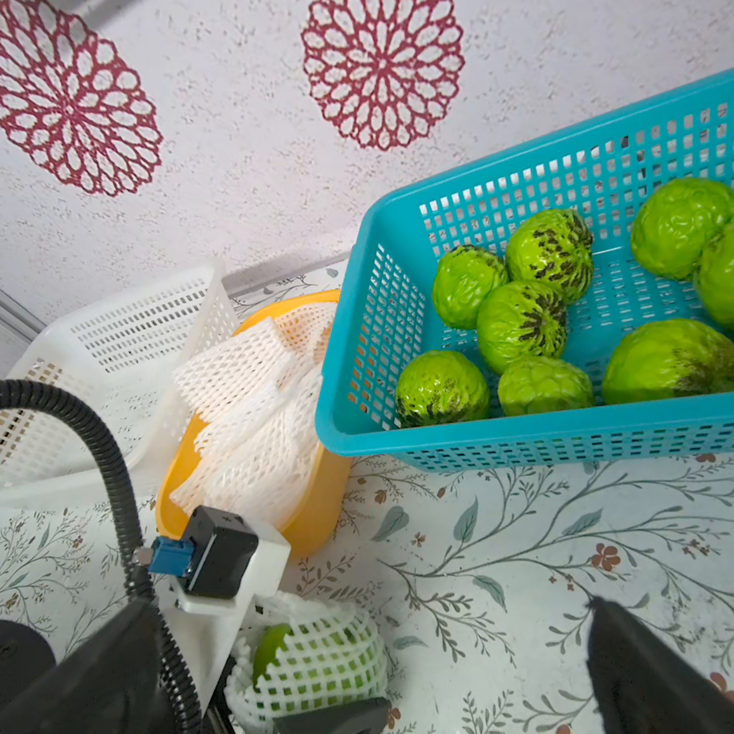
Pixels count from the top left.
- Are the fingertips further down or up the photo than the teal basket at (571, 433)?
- down
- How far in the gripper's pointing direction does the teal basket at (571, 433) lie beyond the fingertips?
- 12.7cm
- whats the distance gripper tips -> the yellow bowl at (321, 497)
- 25.1cm
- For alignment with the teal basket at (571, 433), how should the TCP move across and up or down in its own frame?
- right by 9.6cm, down by 3.6cm
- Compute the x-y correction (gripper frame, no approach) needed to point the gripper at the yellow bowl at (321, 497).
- left by 4.3cm, down by 14.2cm
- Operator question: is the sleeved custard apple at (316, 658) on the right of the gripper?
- no
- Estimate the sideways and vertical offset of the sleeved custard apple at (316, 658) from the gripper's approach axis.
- left by 3.1cm, down by 13.2cm
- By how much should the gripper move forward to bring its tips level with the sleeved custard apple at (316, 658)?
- 8.0cm
